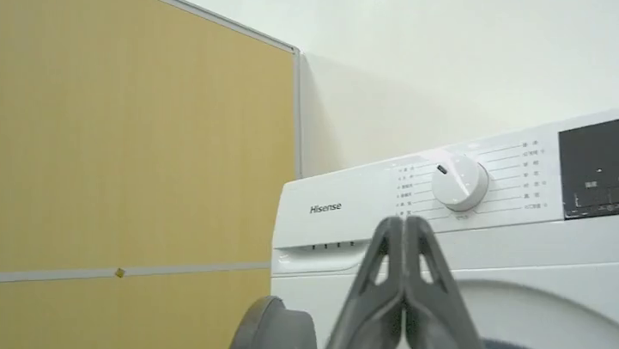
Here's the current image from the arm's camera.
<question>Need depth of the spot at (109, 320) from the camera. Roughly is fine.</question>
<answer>97 centimetres.</answer>
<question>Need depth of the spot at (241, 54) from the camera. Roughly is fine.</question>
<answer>124 centimetres.</answer>
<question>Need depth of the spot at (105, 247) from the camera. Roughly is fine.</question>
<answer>97 centimetres.</answer>
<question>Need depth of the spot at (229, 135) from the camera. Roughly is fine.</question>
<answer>118 centimetres.</answer>
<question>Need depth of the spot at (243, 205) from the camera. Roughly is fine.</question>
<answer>119 centimetres.</answer>
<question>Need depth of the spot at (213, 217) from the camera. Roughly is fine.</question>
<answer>113 centimetres.</answer>
